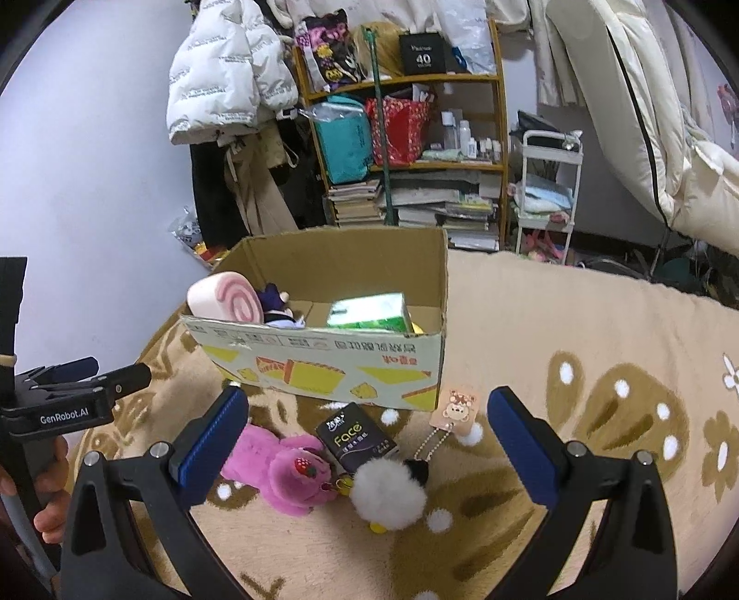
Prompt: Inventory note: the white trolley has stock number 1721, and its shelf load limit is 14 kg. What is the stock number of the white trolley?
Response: 1721

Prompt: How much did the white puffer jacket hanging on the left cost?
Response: The photo doesn't show what the jacket cost, so I can't tell.

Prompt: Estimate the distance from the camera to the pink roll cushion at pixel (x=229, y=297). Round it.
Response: About 0.24 meters

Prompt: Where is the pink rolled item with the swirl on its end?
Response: It is in the open box, at the left end.

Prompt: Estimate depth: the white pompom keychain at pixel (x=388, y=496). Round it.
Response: About 0.17 meters

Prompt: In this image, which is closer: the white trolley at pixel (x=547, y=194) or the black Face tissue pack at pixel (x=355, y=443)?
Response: The black Face tissue pack

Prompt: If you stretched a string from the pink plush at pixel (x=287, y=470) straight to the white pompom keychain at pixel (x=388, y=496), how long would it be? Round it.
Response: About 0.08 meters

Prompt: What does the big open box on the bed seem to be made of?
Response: Cardboard

